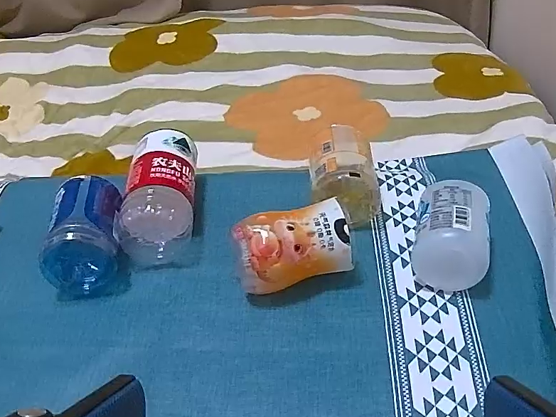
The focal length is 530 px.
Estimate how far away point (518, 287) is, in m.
0.410
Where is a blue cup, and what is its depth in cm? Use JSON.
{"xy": [82, 237], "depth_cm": 37.6}
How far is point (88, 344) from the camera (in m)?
0.375
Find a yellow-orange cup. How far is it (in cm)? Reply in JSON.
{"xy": [345, 173], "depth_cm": 42.5}
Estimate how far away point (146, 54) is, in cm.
110.2
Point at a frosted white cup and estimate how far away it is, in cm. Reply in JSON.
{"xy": [451, 233], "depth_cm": 37.7}
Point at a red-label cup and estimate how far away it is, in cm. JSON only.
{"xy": [160, 201], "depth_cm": 40.6}
